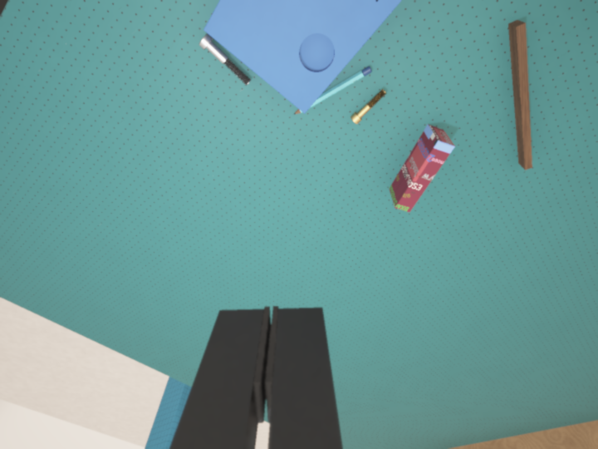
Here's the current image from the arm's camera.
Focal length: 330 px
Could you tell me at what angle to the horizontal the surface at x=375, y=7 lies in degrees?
0°.
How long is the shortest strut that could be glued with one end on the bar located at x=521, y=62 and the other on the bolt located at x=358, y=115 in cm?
13.1 cm.
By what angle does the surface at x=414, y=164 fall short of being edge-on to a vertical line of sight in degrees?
0°.
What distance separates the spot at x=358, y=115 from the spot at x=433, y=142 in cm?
9.3 cm.
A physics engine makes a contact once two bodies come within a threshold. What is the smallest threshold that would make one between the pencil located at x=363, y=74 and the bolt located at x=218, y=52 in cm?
6.3 cm.
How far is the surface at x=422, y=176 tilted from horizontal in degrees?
1°.
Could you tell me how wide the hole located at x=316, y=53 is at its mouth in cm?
3.6 cm.
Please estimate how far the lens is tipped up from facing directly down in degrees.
40°.
